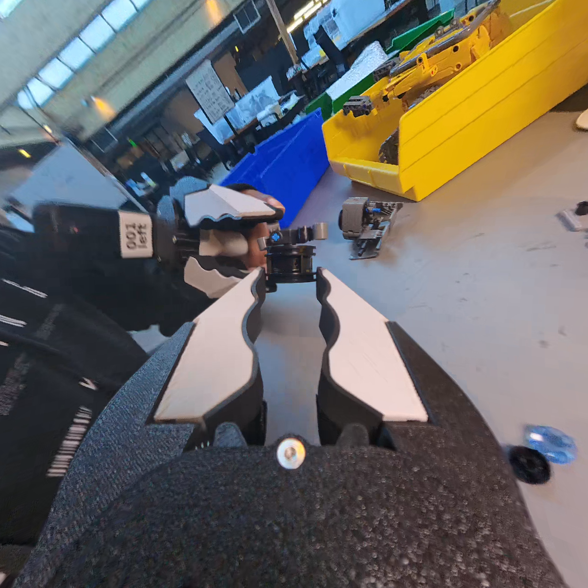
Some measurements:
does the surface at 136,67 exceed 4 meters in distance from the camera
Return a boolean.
true

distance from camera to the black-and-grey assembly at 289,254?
around 0.133 meters

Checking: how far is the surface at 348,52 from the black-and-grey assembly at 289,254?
around 4.013 meters

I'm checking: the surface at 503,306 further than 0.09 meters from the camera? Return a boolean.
true

